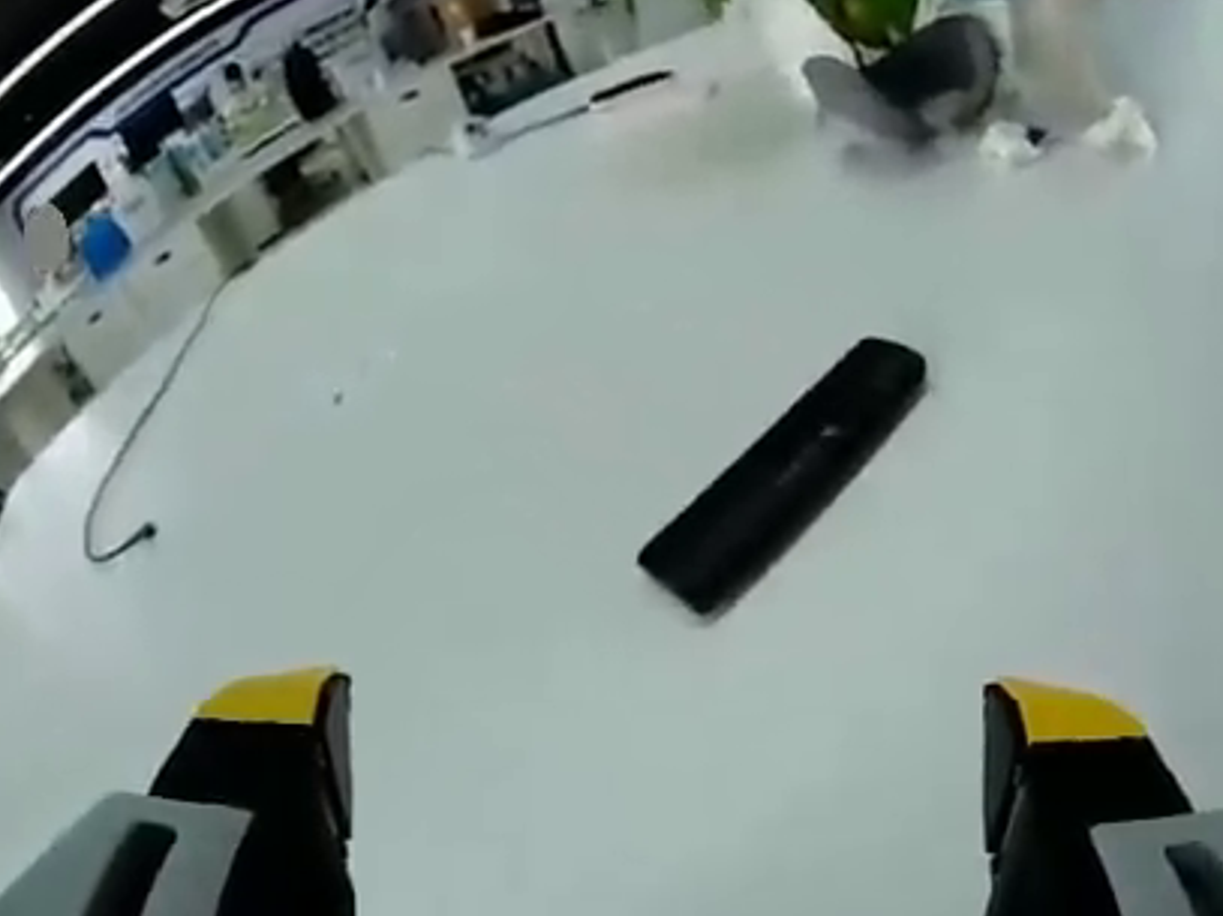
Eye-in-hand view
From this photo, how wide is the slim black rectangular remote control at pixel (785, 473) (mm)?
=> 40 millimeters
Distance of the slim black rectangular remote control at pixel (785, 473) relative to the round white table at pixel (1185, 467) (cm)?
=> 16.9 centimeters
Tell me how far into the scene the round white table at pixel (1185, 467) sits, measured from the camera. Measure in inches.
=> 7.6 inches
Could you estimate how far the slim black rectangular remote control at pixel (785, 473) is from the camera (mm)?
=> 246 millimeters
